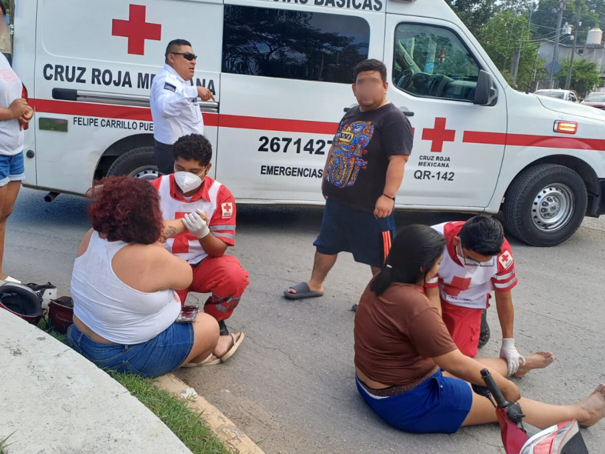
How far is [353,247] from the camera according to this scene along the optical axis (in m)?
4.40

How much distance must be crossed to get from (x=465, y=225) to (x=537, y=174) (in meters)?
3.41

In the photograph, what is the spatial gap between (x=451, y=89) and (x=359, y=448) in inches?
159

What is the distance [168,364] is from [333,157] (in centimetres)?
201

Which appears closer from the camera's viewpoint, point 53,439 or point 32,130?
point 53,439

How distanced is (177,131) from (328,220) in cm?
141

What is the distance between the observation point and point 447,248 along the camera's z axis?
11.0 feet

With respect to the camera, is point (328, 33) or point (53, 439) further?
point (328, 33)

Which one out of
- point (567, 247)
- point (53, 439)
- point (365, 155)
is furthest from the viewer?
point (567, 247)

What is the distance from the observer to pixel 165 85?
4710 mm

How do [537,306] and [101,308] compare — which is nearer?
[101,308]

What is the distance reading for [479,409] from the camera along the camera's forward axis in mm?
3015

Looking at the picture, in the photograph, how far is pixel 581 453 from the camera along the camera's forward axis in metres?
2.50

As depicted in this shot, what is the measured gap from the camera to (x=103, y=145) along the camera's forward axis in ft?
18.3

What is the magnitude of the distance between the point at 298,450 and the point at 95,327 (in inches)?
43.4

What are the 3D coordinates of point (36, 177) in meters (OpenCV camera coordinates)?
(-2.47, -0.45, 5.54)

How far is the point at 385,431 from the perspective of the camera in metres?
3.04

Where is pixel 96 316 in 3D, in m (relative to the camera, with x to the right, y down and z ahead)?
(-0.96, 0.42, 2.79)

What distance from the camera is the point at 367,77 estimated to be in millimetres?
4026

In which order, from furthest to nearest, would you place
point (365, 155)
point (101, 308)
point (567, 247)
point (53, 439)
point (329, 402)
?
1. point (567, 247)
2. point (365, 155)
3. point (329, 402)
4. point (101, 308)
5. point (53, 439)

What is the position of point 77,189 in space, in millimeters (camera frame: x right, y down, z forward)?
(-2116, -354, 5634)

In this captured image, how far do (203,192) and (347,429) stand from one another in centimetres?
157

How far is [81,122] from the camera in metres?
5.46
